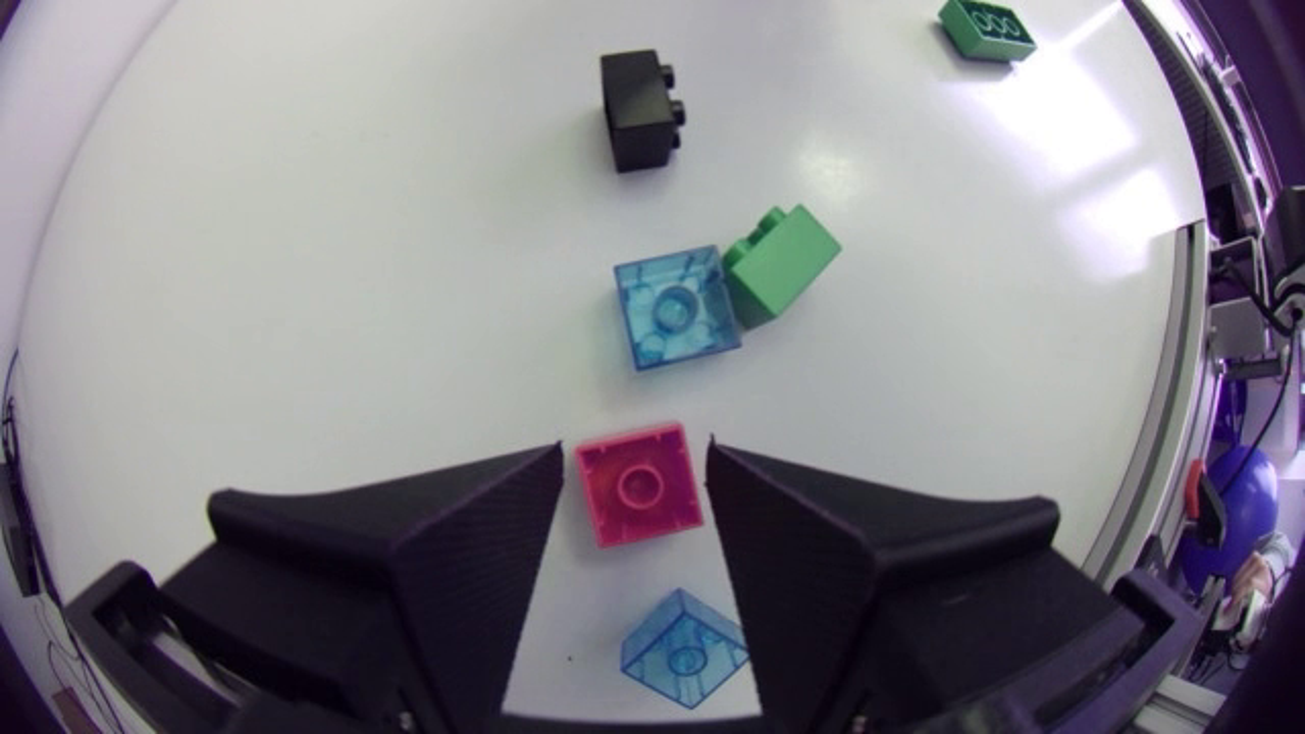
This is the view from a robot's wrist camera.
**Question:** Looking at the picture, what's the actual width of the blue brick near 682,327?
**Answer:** roughly 3.1 centimetres

